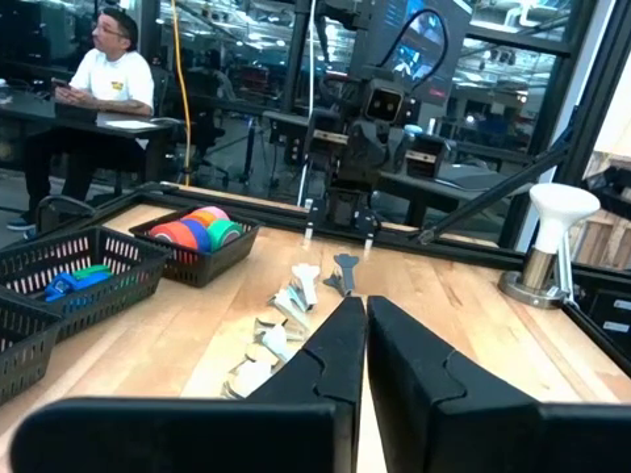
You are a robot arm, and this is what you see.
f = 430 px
measured depth of the spot at pixel (565, 234): 0.62 metres
viewer distance to the spot at pixel (496, 291): 0.67 metres
farthest of the spot at pixel (577, 51) and the spot at pixel (345, 163): the spot at pixel (577, 51)
lens-to-spot at pixel (488, 51) distance: 3.39 metres
depth reading for the spot at pixel (510, 36): 3.36 metres
3D distance between the spot at pixel (496, 291) and the spot at pixel (510, 36): 3.43 metres
